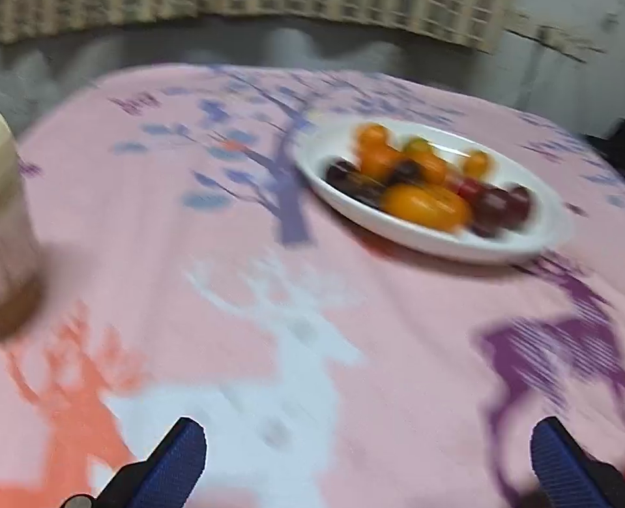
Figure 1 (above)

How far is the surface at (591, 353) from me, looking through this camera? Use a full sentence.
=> The surface at (591, 353) appears at a camera distance of 0.227 meters.
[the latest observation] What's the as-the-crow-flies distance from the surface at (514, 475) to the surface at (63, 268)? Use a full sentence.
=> The direct distance between the surface at (514, 475) and the surface at (63, 268) works out to 0.299 meters.
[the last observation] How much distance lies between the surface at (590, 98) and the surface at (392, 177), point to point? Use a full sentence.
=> The direct distance between the surface at (590, 98) and the surface at (392, 177) works out to 1.316 meters.
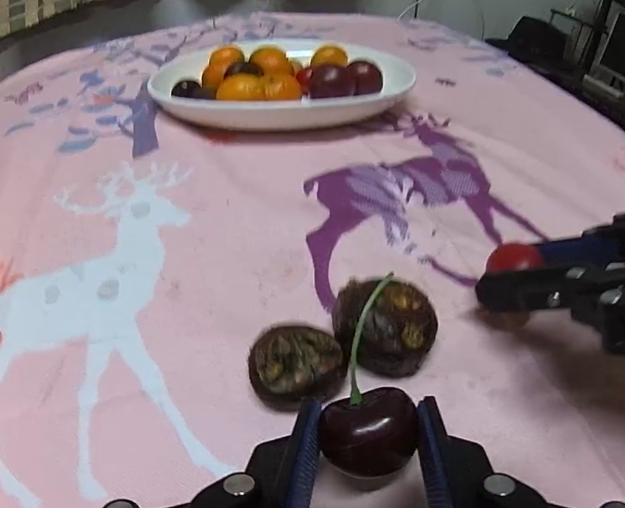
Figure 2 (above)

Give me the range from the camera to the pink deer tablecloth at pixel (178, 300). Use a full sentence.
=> The pink deer tablecloth at pixel (178, 300) has a depth from the camera of 0.183 meters.
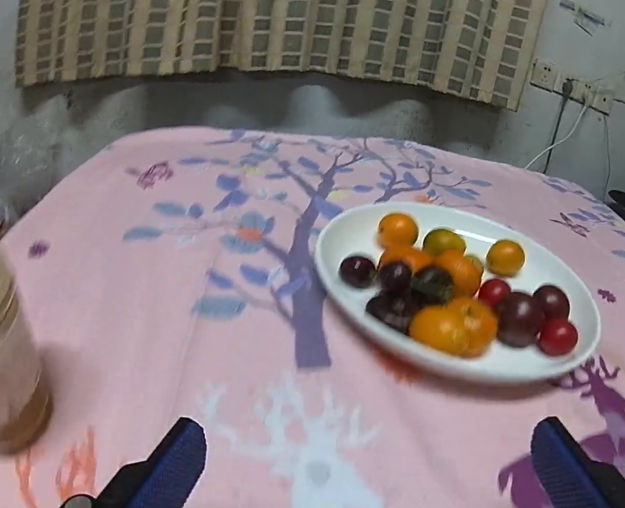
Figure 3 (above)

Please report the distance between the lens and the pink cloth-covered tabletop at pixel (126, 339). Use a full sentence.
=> The depth of the pink cloth-covered tabletop at pixel (126, 339) is 0.256 meters.
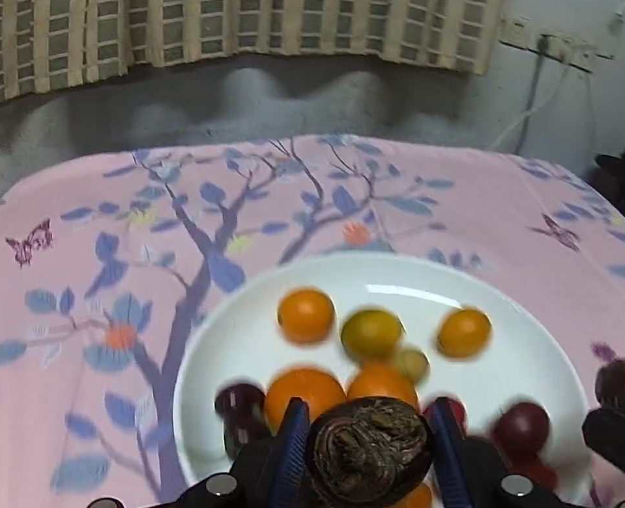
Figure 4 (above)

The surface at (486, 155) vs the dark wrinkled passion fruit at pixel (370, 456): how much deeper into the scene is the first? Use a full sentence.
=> From the camera, the surface at (486, 155) is more distant than the dark wrinkled passion fruit at pixel (370, 456) by 0.485 meters.
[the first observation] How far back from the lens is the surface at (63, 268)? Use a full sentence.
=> From where the picture was taken, the surface at (63, 268) is about 0.236 meters away.
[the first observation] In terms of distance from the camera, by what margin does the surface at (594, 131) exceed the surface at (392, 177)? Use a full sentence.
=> The depth gap between the surface at (392, 177) and the farther surface at (594, 131) is 0.868 meters.
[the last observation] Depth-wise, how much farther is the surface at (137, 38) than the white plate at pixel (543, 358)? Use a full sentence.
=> From the camera, the surface at (137, 38) is more distant than the white plate at pixel (543, 358) by 0.445 meters.
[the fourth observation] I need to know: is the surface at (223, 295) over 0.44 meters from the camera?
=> no
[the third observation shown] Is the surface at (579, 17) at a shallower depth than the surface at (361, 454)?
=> no
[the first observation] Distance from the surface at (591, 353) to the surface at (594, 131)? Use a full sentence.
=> The estimated distance from the surface at (591, 353) to the surface at (594, 131) is 1.377 meters.
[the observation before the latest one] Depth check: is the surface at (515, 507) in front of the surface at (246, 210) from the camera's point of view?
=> yes
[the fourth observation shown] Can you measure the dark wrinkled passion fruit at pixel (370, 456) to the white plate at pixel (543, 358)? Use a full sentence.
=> The straight-line distance between the dark wrinkled passion fruit at pixel (370, 456) and the white plate at pixel (543, 358) is 0.211 meters.
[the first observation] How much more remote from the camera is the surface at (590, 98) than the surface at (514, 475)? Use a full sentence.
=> The depth of the surface at (590, 98) minus the depth of the surface at (514, 475) comes out to 0.952 meters.
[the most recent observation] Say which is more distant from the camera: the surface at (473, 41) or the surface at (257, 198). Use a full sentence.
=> Of the surface at (473, 41) and the surface at (257, 198), the one with the larger depth is the surface at (473, 41).
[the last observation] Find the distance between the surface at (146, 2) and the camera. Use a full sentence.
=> The z-distance from the camera to the surface at (146, 2) is 0.630 meters.
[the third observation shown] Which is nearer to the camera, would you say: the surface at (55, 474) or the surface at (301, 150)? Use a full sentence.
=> For the surface at (55, 474) versus the surface at (301, 150), closer to the camera is the surface at (55, 474).
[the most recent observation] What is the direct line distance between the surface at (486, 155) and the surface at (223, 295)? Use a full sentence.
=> Measured in 3D, the distance from the surface at (486, 155) to the surface at (223, 295) is 0.472 meters.
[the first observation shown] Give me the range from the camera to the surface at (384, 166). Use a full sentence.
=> Along the camera's viewing axis, the surface at (384, 166) is 0.323 meters out.
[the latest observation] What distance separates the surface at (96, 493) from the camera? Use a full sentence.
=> The image puts the surface at (96, 493) at a depth of 0.179 meters.
